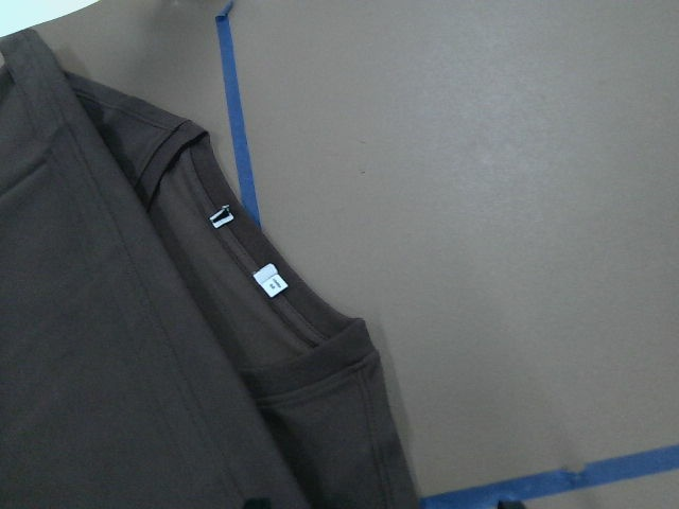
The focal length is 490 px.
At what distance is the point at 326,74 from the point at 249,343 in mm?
185

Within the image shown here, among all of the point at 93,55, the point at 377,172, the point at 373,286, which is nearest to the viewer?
the point at 373,286

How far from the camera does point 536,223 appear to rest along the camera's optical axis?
271 millimetres

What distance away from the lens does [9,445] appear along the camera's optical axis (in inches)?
11.32

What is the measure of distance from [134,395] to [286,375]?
3.61 inches

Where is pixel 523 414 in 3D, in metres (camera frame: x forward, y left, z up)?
(0.241, -0.090, -0.079)

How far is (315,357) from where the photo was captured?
0.269m

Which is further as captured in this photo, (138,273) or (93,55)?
(93,55)

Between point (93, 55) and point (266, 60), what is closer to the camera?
point (266, 60)

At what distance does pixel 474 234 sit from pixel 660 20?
180 millimetres

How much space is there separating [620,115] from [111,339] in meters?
0.329

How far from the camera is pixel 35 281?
1.057 feet

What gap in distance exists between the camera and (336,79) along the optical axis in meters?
0.329

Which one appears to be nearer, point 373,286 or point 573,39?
point 373,286

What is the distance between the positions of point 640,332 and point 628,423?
0.147ft

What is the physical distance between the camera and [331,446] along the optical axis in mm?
253

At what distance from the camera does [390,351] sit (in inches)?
10.37

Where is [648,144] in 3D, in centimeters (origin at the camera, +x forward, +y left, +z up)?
(27.4, -17.3, 6.1)

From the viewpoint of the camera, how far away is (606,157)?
0.276m

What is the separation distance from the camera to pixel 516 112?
296 millimetres

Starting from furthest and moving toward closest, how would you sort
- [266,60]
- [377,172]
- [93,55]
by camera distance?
[93,55] → [266,60] → [377,172]

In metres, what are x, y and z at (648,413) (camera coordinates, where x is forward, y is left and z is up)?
(0.231, -0.145, -0.076)

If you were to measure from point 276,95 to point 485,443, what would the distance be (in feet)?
0.818
